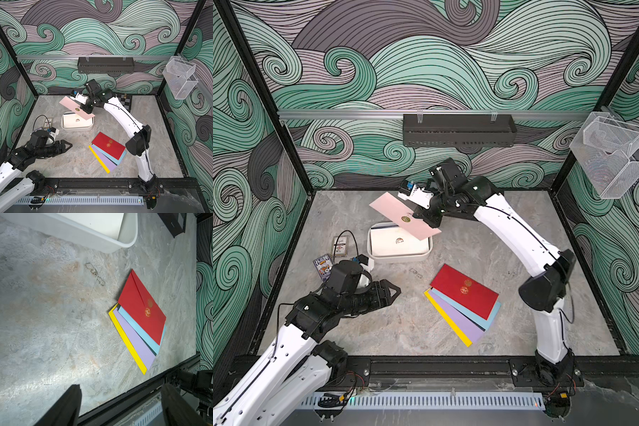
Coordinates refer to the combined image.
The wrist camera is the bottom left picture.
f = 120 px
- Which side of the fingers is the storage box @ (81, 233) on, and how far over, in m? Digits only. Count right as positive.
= -0.062
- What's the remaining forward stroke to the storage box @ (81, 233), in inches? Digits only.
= 6.5
